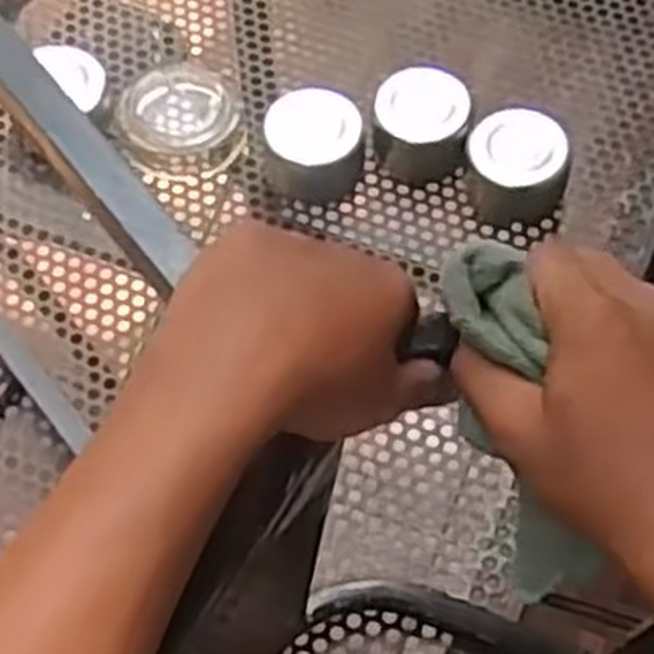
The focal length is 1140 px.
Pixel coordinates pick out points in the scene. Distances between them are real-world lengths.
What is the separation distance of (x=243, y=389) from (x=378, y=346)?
6.6 centimetres

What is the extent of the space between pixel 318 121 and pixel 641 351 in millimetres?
560

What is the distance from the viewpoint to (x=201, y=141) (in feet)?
3.214

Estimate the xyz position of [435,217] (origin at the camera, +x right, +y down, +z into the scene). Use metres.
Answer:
(0.088, -0.088, 0.932)

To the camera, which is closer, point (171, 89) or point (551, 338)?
point (551, 338)

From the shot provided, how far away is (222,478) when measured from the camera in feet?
1.137

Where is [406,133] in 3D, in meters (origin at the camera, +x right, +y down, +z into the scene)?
(0.063, -0.152, 0.917)

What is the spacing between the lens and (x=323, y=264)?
405 mm

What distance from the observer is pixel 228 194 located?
96.2cm

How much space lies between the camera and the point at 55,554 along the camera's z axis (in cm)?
32.1

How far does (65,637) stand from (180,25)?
99.8 centimetres

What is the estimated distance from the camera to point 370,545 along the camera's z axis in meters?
0.783

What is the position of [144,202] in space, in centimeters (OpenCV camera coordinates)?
(-7.2, -4.8, 45.4)

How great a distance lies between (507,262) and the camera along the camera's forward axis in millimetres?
403

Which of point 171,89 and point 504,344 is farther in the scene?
point 171,89

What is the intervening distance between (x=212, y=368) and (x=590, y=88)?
64.97 inches

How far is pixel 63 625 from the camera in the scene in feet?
1.009

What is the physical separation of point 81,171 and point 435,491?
419mm

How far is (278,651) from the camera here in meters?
0.722

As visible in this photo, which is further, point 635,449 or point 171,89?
point 171,89

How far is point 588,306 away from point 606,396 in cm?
3.4
